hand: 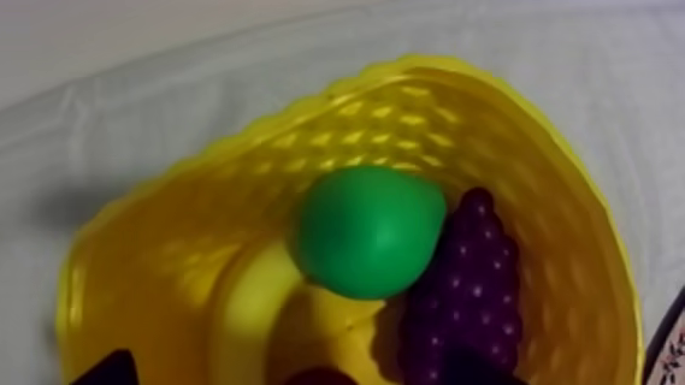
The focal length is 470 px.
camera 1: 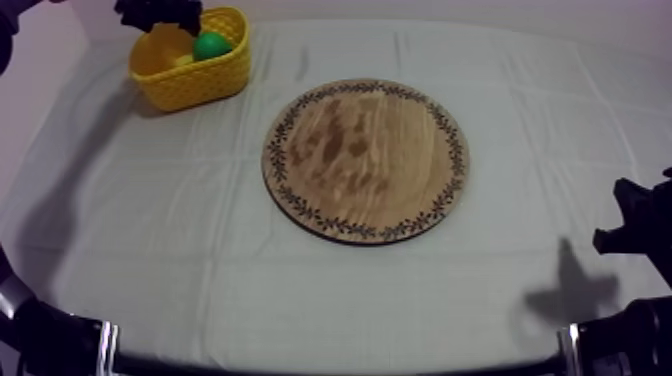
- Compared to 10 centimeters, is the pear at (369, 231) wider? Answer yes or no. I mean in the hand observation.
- no
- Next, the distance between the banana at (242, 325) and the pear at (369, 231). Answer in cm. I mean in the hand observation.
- approx. 8.5 centimeters
